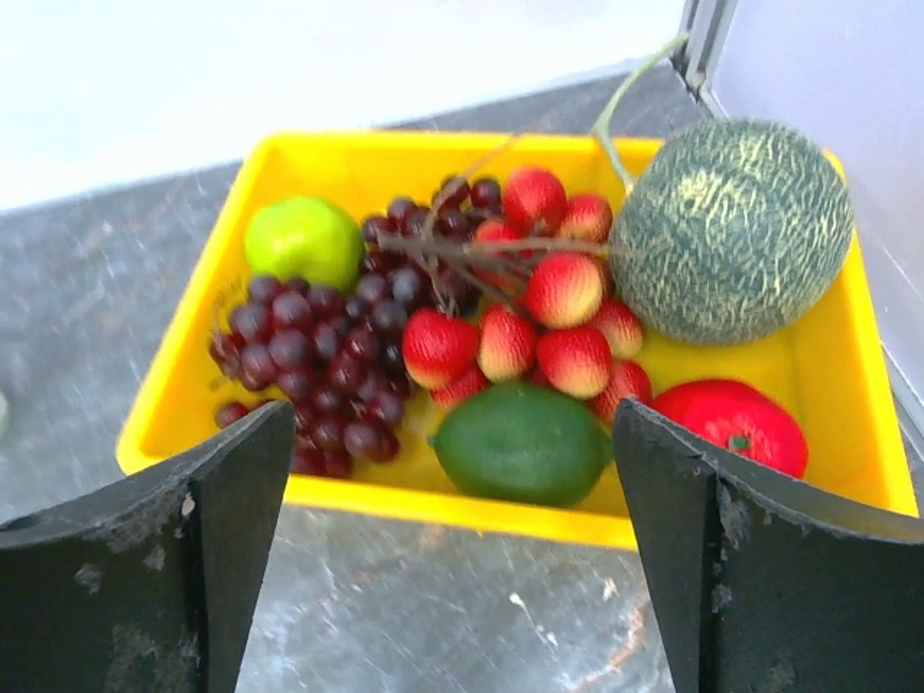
how far left or right do the fingers have to go to be in line with the yellow tray at [823, 367]
(A) left: 196mm
(B) right: 196mm
(B) right: 196mm
how far till the fingertips are even with the yellow tray at [823, 367]
(A) 37mm
(B) 60mm
(C) 155mm
(D) 96mm
(D) 96mm
